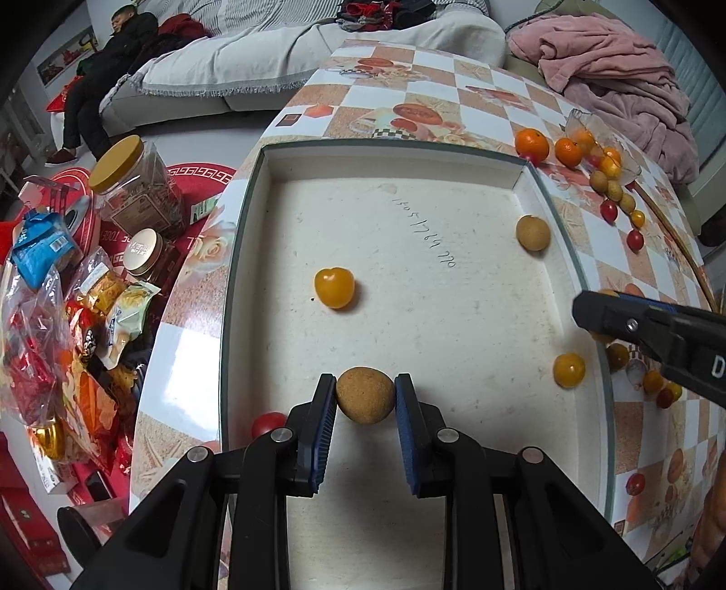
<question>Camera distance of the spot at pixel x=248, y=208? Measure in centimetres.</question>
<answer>From the viewpoint of this photo, the spot at pixel x=248, y=208 is 14.6 cm away.</answer>
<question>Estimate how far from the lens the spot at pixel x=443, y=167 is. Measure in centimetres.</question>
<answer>Relative to the camera, the spot at pixel x=443, y=167 sits at a depth of 19.0 cm.</answer>
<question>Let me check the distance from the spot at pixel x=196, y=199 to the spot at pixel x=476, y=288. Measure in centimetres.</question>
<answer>In the real scene, the spot at pixel x=196, y=199 and the spot at pixel x=476, y=288 are separated by 49.9 cm, point to point.</answer>
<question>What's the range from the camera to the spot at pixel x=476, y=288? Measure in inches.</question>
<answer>From the lens, the spot at pixel x=476, y=288 is about 6.5 in away.</answer>
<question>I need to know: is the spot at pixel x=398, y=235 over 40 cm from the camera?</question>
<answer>no</answer>
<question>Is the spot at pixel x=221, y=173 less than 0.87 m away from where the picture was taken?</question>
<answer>yes</answer>
